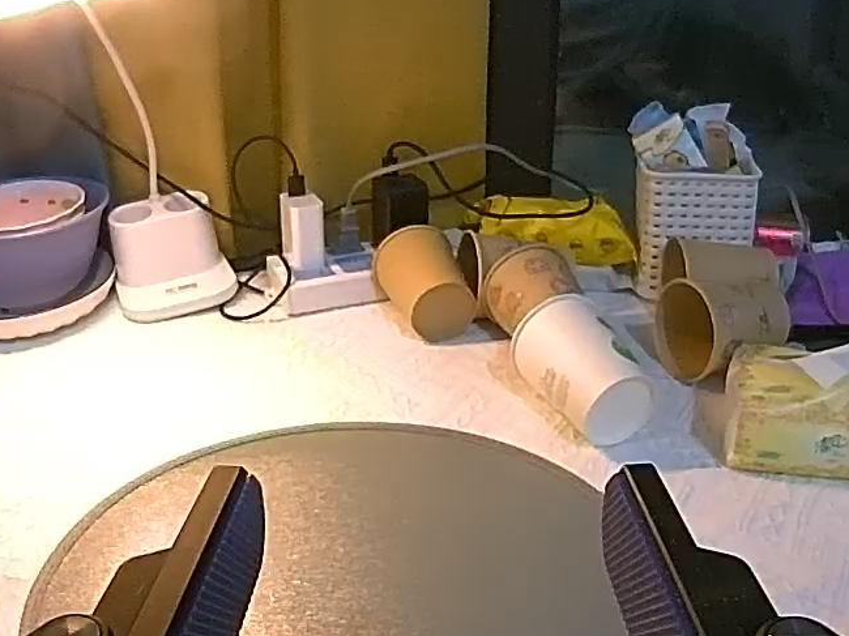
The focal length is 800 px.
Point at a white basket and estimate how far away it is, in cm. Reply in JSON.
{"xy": [678, 203], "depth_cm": 63.2}
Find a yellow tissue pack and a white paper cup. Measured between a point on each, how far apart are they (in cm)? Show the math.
Yellow tissue pack: pixel (786, 409), depth ≈ 42.5 cm
White paper cup: pixel (570, 355), depth ≈ 48.3 cm
Offset in the image plane ≈ 12.3 cm
Depth offset = 48.3 - 42.5 = 5.8 cm
Straight-line distance = sqrt(offset in the image plane^2 + depth offset^2) = sqrt(12.3^2 + 5.8^2) = 13.6 cm
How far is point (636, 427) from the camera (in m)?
0.483
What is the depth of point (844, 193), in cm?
91.9
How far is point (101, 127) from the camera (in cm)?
66.1
